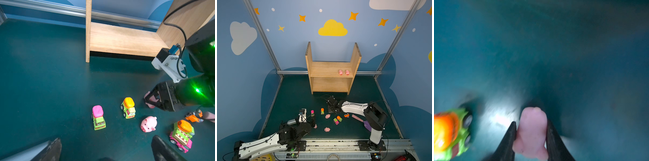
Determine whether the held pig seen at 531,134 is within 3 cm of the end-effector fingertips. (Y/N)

Y

